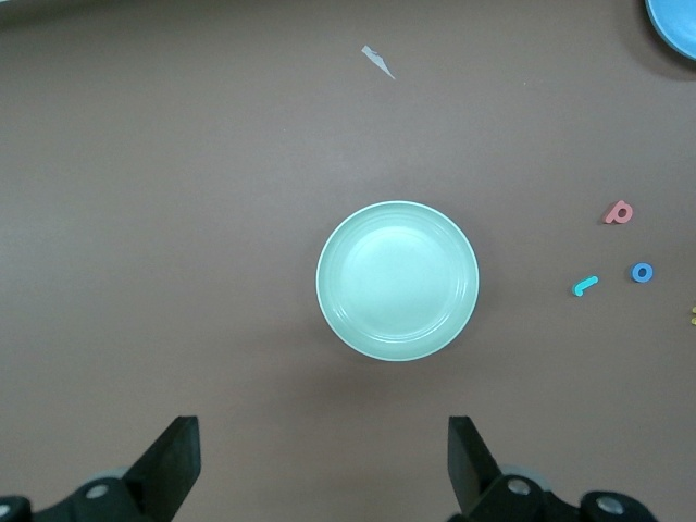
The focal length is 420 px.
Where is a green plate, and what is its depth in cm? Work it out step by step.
Location: (397, 271)
Edge pixels: (317, 281), (477, 281)
Span in pixels = 477 − 317 = 160 px
Actual span ≈ 19.5 cm
Distance from the camera = focal length × actual span ÷ span in pixels = 420 × 19.5 ÷ 160 = 51.2 cm
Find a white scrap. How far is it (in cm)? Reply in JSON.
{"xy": [377, 60], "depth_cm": 51.6}
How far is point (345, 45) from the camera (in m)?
0.52
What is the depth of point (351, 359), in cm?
55.1
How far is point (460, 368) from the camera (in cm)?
54.7
